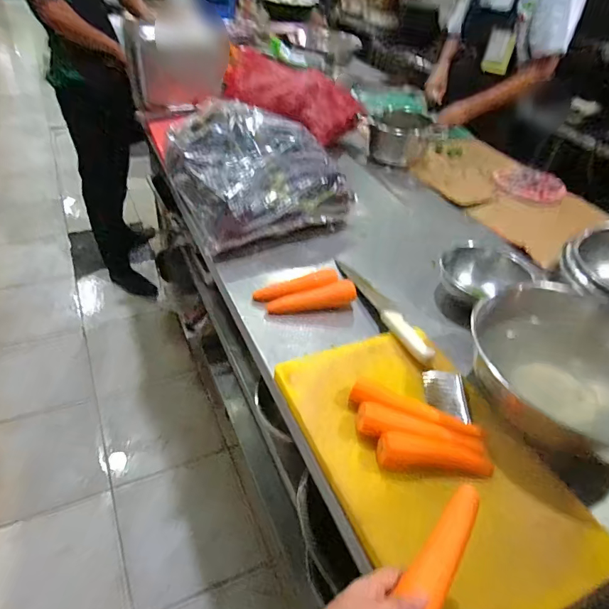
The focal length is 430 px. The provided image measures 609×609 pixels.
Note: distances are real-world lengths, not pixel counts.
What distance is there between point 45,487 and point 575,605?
1508 mm

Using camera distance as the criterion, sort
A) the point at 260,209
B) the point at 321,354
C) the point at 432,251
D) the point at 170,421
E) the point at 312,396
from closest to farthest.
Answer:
the point at 312,396, the point at 321,354, the point at 260,209, the point at 432,251, the point at 170,421

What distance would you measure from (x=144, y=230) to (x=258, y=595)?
2178 millimetres

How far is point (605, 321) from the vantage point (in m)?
0.683

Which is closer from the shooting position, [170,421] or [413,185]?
[413,185]

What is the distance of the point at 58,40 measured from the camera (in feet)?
5.526

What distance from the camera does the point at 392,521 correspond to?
1.792 ft

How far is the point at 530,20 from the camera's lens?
1.569 m

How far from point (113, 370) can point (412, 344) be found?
1.556 meters

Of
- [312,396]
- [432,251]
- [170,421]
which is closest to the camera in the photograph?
[312,396]

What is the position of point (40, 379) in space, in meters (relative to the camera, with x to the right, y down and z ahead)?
(-0.996, 0.285, 1.556)

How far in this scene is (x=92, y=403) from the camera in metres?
1.549

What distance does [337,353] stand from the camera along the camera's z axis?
75.6 cm

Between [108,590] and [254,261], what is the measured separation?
107.2cm

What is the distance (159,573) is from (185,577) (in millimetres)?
83

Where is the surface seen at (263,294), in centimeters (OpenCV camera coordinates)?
(-8.2, -1.9, 85.8)

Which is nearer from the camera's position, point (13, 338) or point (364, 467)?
point (364, 467)

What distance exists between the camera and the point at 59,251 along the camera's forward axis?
2.150 meters

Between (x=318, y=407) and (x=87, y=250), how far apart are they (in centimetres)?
224.9

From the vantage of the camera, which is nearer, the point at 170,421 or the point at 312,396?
the point at 312,396

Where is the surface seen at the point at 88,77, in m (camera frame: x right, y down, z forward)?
(-0.913, -0.955, 1.833)

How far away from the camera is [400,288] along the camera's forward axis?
0.992m

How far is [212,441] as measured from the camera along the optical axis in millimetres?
1538
